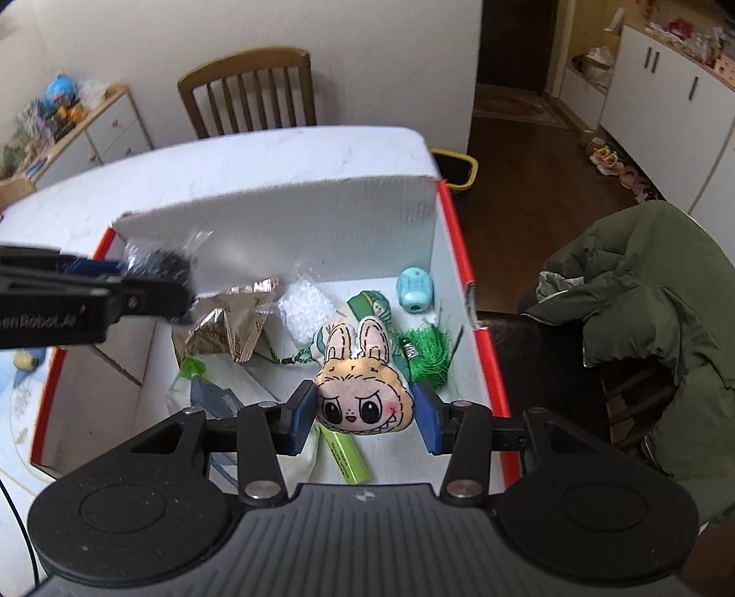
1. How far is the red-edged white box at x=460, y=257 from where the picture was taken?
185 millimeters
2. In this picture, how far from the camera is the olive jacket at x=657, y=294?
360 millimeters
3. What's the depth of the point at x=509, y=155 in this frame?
1682 millimeters
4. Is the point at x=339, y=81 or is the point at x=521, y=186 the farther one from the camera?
the point at x=521, y=186
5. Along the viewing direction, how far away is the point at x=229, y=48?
832 millimeters
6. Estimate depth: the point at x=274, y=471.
62 millimeters
